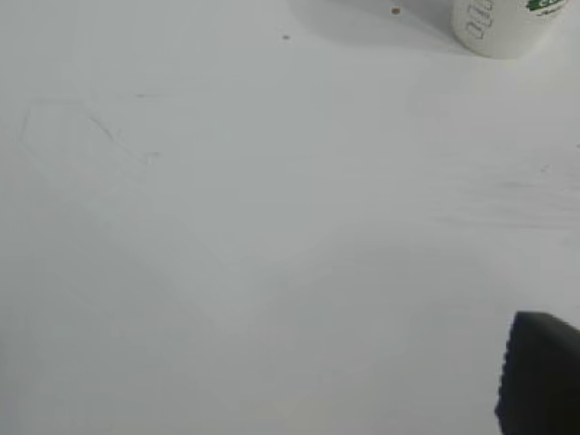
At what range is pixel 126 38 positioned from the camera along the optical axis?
0.45m

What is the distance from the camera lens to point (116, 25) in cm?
45.8

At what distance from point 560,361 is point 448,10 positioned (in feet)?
1.29

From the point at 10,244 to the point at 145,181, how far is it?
0.08m

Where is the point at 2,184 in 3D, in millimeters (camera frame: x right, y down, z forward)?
(-156, -18, 397)

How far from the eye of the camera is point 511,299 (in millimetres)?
367

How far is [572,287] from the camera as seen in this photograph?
14.62 inches

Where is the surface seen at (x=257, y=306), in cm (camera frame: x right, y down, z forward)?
(-1.6, 4.3, 36.2)

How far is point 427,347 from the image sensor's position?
1.160 feet

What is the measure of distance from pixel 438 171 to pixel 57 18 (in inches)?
9.98

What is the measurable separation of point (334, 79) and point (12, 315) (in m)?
0.22

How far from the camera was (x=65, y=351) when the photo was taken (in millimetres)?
350

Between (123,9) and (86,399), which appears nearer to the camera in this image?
(86,399)

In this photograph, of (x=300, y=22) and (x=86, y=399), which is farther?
(x=300, y=22)

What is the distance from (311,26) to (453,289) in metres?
0.19

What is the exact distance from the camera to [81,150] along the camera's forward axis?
409 millimetres

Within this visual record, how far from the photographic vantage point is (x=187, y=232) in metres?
0.38

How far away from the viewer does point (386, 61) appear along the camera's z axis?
443 millimetres

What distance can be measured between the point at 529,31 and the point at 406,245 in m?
0.14

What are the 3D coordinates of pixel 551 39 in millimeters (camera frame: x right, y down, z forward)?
(155, -106, 454)
